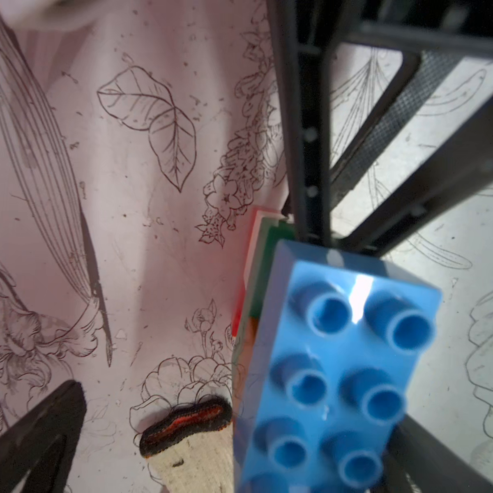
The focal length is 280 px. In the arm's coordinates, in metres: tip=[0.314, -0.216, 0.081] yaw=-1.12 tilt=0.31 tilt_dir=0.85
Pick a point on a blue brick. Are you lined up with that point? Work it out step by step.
Blue brick: pixel (351, 337)
Going straight down, the gripper lands at: (235, 306)
Offset right in the image ≈ 0.033 m
Offset up in the image ≈ 0.035 m, after correcting for the viewing angle (in raw pixels, the point is below the landing spot)
Image right, in the arm's axes = (cos(yaw), sin(yaw)) = (cos(-1.12), sin(-1.12)) = (0.436, -0.900)
Image up, in the arm's axes = (-sin(yaw), cos(yaw)) = (0.900, 0.436)
Move = offset right · image right + offset up · image up = 0.033 · (0.436, -0.900) + 0.035 · (0.900, 0.436) = (0.046, -0.014) m
Target = tip + move = (0.314, -0.216) + (0.046, -0.014) = (0.360, -0.230) m
Length of the move = √(0.046² + (-0.014)²) = 0.048 m
Lined up (within 0.02 m)? 0.048 ≥ 0.02, so no
